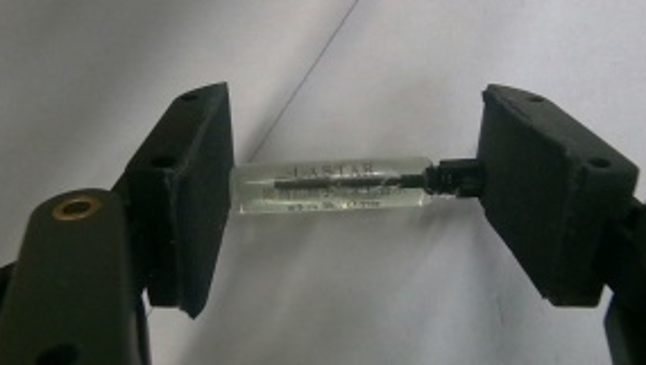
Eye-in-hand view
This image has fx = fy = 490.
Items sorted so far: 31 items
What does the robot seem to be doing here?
Gripping a small object
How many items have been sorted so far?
So far, 31 items have been sorted.
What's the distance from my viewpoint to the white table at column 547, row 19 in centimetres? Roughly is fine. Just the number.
13
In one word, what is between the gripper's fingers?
Vial
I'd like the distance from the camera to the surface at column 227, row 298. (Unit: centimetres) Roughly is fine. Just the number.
11
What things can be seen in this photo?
Black gripper, small clear vial, white surface
